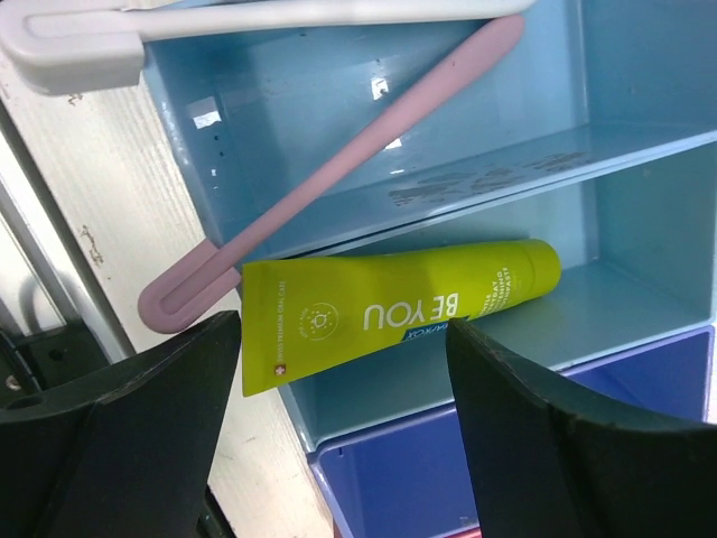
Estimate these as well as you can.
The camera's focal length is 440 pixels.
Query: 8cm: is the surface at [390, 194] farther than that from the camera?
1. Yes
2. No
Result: 1
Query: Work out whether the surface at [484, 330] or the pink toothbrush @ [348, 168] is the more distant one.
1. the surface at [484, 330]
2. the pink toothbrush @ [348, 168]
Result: 1
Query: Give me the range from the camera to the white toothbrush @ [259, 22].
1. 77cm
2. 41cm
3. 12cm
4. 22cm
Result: 3
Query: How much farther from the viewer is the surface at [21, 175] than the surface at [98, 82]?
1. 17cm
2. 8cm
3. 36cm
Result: 2
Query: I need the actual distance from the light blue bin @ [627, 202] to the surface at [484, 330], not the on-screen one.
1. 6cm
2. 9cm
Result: 2
